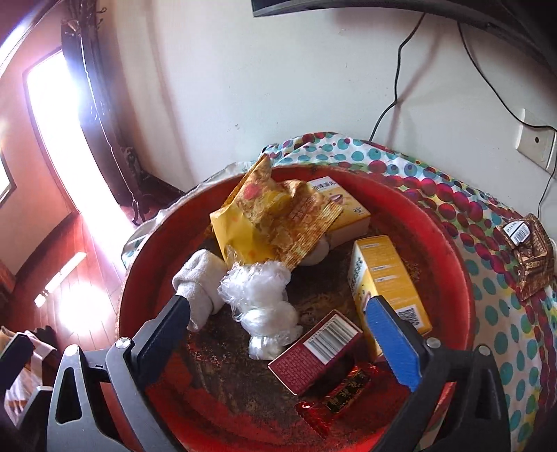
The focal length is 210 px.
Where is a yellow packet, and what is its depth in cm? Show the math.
Location: (265, 220)
Opposite edges: (229, 267), (305, 181)
Size in pixels = sqrt((305 - 229)^2 + (267 - 181)^2) = 115 px
Real size: about 9.7 cm
Distance = focal length * real size / size in pixels = 210 * 9.7 / 115 = 17.7 cm
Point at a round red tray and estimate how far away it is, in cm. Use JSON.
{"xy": [217, 399], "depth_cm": 12.6}
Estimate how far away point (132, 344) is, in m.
0.062
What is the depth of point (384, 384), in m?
0.119
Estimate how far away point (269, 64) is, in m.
0.412
